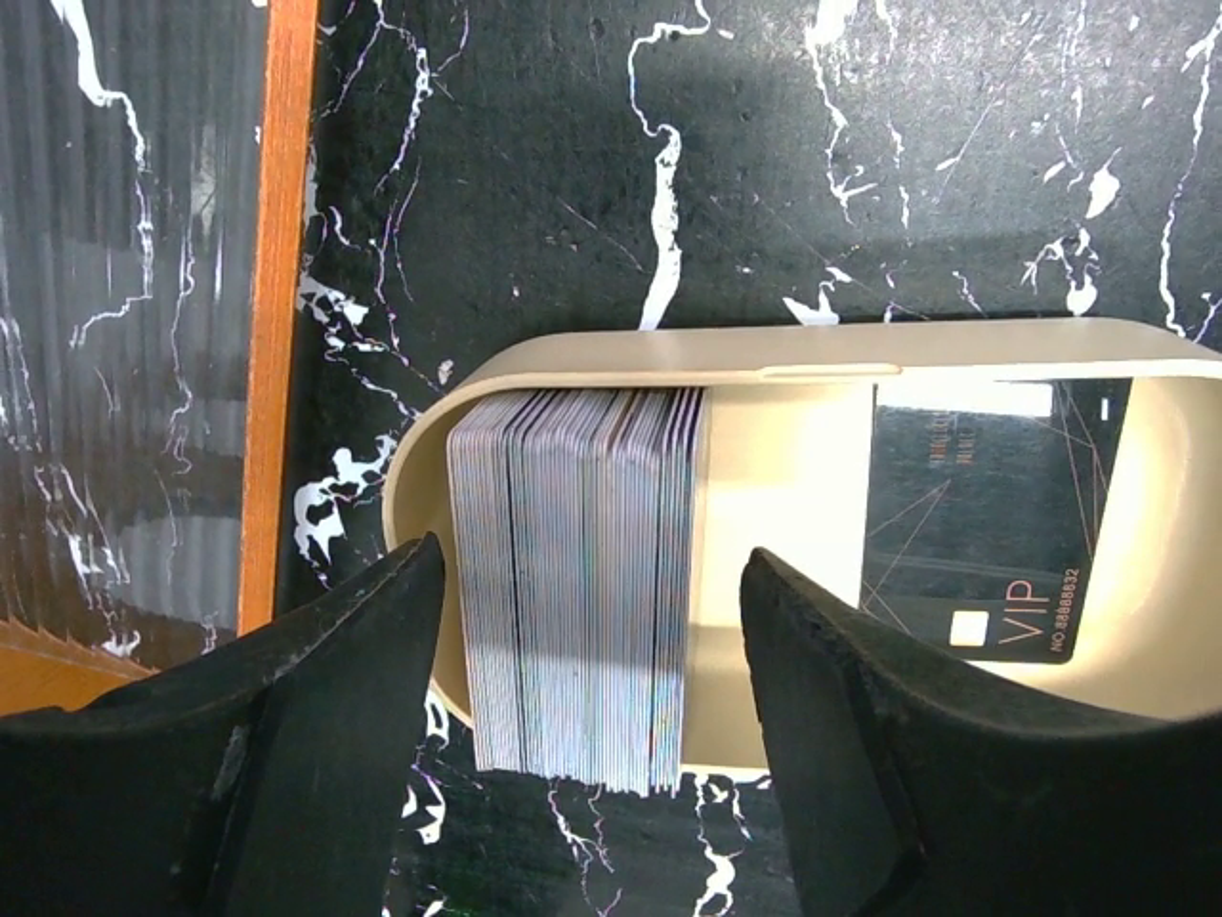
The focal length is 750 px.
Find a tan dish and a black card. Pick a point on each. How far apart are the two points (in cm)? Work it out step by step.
Tan dish: at (1142, 600), depth: about 18.1 cm
Black card: at (990, 472), depth: about 17.7 cm
Gap across the image: about 5.1 cm
Depth gap = 18.1 - 17.7 = 0.4 cm
Straight-line distance = sqrt(gap across the image^2 + depth gap^2) = sqrt(5.1^2 + 0.4^2) = 5.1 cm
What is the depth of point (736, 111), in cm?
16.0
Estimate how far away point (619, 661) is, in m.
0.151
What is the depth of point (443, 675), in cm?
17.1
